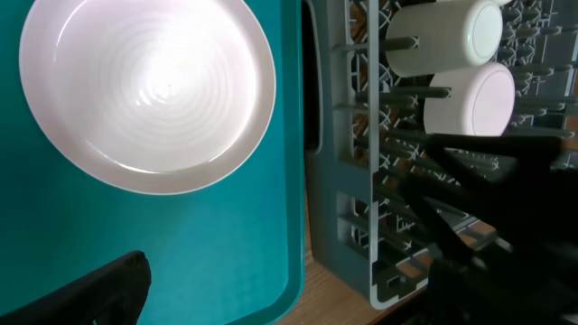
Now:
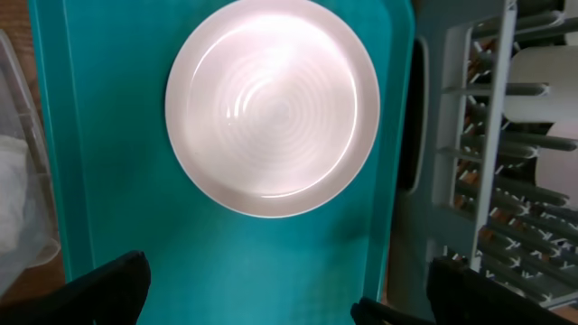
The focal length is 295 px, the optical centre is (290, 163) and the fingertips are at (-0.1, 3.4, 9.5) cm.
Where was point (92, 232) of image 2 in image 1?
out of view
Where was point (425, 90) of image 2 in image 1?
[316, 48]
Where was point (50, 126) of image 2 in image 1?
out of view
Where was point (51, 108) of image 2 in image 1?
out of view
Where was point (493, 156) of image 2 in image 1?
[376, 107]
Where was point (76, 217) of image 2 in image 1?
out of view
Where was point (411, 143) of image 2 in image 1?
[313, 104]
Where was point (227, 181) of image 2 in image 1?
[128, 166]
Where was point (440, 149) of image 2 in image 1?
[335, 105]
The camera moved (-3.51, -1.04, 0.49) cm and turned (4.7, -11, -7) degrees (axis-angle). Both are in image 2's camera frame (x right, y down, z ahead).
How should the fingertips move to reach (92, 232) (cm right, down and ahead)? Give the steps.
Match in image 1: out of view, so can't triangulate
Depth ≈ 25.0 cm
Right of the camera ≈ -17.0 cm
Down from the camera ≈ 5.9 cm
From the fingertips = (right, down, depth) - fingertips = (-17.0, 5.9, 25.0) - (-0.1, 3.4, 9.5) = (-16.9, 2.5, 15.5) cm
Between the fingers? no
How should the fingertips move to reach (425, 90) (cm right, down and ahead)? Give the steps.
Match in image 1: (316, 48)
Lens distortion: small
Corrected for the turn = (316, 48) rotated by (-4.7, 11, 7) degrees = (386, 79)
Disparity in x = 386 - 425 = -39 px
Pixels from centre = 386 - 290 = 96 px
Depth = (focal length * move right - pixels from centre * move ahead) / disparity = (295 * (-3.51) - 96 * 0.49) / (-39) = (-1035.45 - 47.04) / (-39) = -1082.49 / (-39) = 27.8 cm
Right of the camera ≈ 12.9 cm
Down from the camera ≈ -7.0 cm
From the fingertips = (right, down, depth) - fingertips = (12.9, -7.0, 27.8) - (-0.1, 3.4, 9.5) = (13.0, -10.4, 18.3) cm
Between the fingers? no
